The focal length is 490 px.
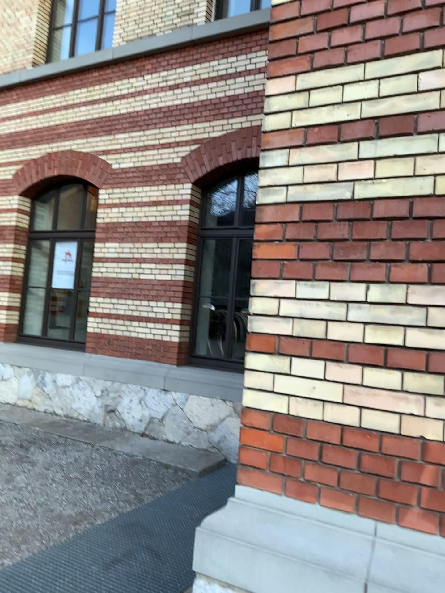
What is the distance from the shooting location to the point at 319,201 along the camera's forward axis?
177cm

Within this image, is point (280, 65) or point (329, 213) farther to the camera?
point (280, 65)

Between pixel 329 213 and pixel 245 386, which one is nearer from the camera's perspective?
pixel 329 213

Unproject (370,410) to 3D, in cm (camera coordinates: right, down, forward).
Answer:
(49, 40, 162)

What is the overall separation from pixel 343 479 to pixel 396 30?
5.08 ft

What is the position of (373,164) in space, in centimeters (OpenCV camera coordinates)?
(52, -43, 169)

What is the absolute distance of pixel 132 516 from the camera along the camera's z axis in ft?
12.8

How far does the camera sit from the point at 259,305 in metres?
1.85

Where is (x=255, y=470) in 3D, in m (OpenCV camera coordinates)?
(0.12, 0.66, 1.80)

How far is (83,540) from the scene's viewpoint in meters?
3.47

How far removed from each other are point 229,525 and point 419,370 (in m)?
0.86

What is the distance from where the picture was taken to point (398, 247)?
5.34 feet

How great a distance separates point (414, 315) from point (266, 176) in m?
0.75

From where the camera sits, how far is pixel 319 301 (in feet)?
5.71

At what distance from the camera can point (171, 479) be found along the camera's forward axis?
4.65 metres

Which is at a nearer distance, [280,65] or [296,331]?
[296,331]

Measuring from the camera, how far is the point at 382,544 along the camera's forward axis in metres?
1.55

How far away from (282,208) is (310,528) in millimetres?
1126

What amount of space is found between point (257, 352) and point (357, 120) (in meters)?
0.91

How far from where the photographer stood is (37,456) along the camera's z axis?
500cm

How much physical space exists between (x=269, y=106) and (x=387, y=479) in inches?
55.5
